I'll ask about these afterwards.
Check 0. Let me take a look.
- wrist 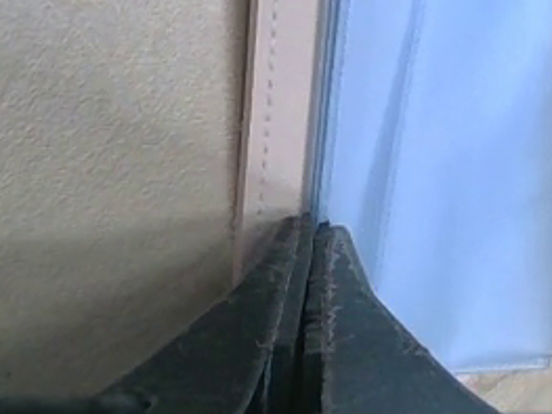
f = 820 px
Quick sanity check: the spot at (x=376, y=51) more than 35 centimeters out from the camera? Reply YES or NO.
NO
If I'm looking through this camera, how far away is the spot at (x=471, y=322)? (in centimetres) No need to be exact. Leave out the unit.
17
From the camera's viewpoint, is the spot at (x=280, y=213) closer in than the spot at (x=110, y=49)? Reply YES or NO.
NO
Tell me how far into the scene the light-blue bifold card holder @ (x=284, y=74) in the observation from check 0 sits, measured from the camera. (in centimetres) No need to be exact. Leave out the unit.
14
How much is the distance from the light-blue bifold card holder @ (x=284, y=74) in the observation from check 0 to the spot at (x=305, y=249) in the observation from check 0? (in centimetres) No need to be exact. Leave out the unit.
3
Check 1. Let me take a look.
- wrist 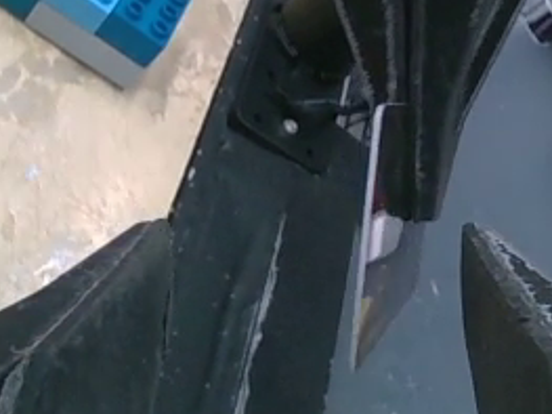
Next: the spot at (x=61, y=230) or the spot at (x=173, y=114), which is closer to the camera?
spot at (x=61, y=230)
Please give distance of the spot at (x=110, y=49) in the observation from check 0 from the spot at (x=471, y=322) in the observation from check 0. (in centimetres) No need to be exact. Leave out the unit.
9
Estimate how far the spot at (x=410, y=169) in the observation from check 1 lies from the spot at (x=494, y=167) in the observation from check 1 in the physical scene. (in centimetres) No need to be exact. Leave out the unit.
47
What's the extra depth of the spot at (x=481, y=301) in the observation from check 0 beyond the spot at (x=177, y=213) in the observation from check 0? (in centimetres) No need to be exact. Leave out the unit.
3
